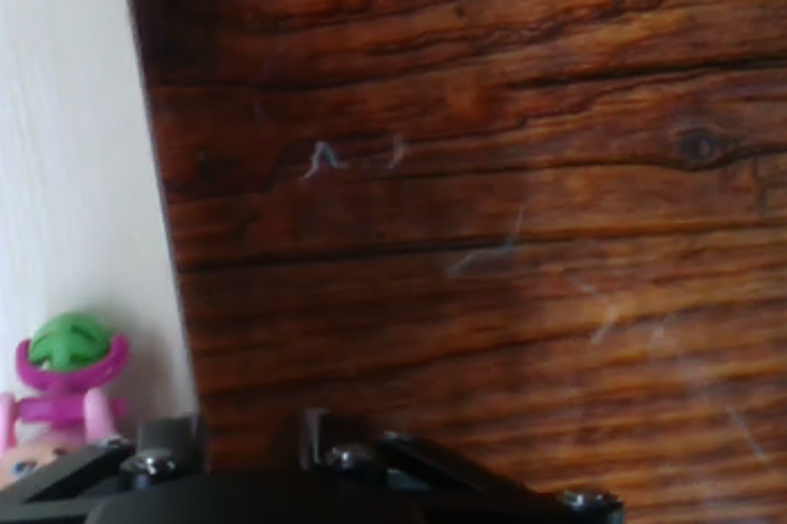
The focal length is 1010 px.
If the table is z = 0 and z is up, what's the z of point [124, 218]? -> 10.4 inches
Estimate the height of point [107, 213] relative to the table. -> 10.4 inches
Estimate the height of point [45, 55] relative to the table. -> 10.3 inches
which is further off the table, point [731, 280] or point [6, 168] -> point [6, 168]
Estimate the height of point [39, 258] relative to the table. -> 10.4 inches
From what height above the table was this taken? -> 23.8 inches
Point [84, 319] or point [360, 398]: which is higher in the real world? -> point [84, 319]
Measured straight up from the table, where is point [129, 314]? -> 10.4 inches
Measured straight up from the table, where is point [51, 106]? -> 10.3 inches
